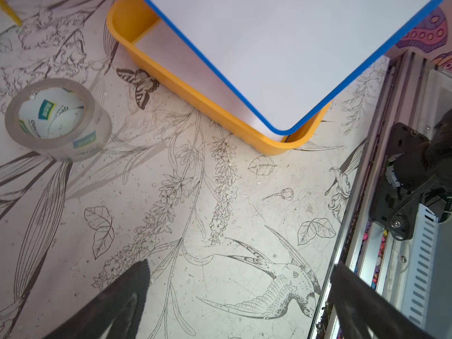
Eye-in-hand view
Q: Shift needed to aim at the tape roll, excluding any forward motion?
A: Left 28.4 cm, then up 1.0 cm
Q: Determine the axial distance between the fingertips and the tape roll.
A: Roughly 23.1 cm
